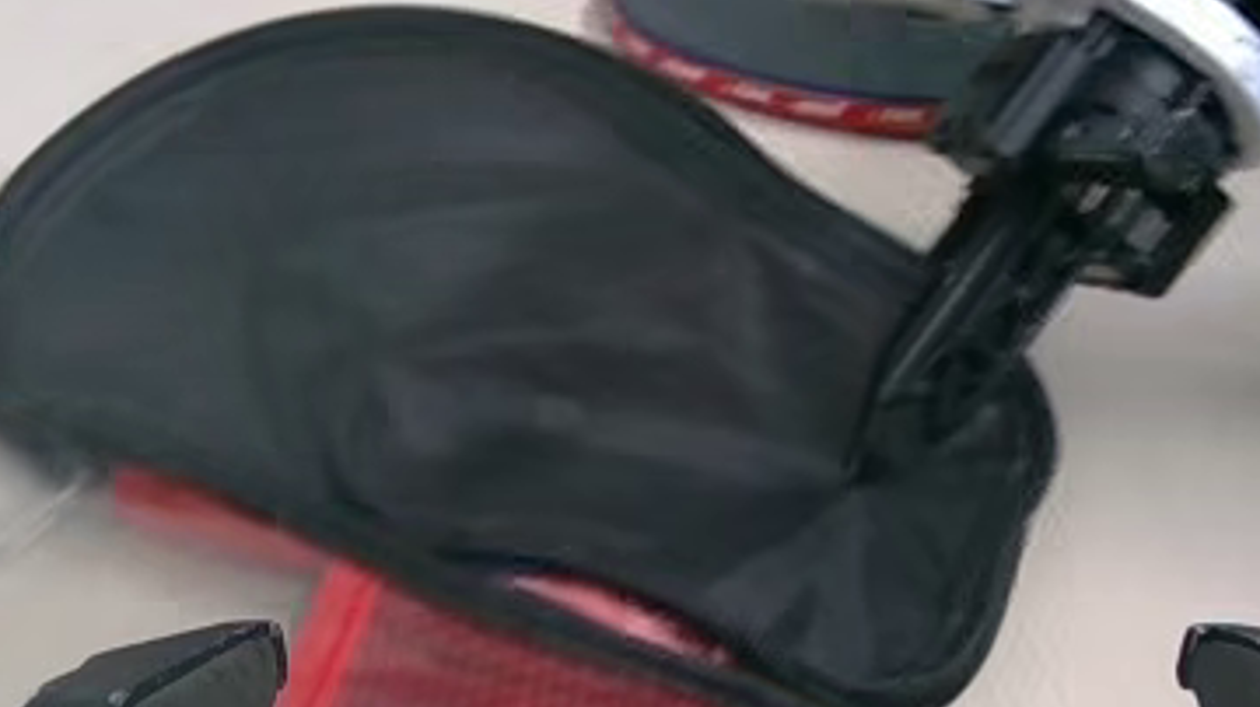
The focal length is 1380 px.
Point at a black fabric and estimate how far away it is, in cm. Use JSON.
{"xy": [428, 274], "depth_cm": 35.6}
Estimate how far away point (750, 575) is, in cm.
29.1
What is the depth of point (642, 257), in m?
0.374
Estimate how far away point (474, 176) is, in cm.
39.3
